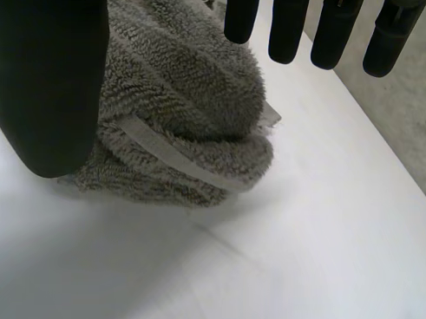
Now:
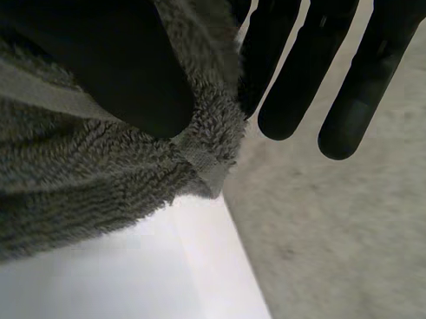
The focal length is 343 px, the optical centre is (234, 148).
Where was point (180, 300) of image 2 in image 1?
[360, 174]
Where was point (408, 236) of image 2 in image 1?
out of view
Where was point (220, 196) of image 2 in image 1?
[345, 89]
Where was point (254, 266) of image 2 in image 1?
[394, 147]
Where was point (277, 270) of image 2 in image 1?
[420, 146]
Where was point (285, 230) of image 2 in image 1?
[424, 106]
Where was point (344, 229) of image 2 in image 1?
out of view
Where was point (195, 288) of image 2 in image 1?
[365, 164]
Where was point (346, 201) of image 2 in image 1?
out of view
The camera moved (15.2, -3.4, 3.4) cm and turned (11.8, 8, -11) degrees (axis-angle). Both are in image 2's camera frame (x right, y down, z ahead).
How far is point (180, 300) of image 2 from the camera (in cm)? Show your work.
In image 1: (360, 174)
Lens distortion: small
Corrected for the turn = (360, 174) rotated by (-11.8, -8, 11) degrees = (298, 264)
Disparity in x = 298 - 180 = 118 px
Pixels from centre = 298 - 234 = 64 px
Depth = (focal length * move right - pixels from centre * move ahead) / disparity = (343 * 15.2 - 64 * 3.4) / 118 = (5213.6 - 217.6) / 118 = 4996 / 118 = 42.3 cm
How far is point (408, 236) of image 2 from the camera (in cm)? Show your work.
In image 1: out of view, so can't triangulate
Depth by eye: about 50.0 cm
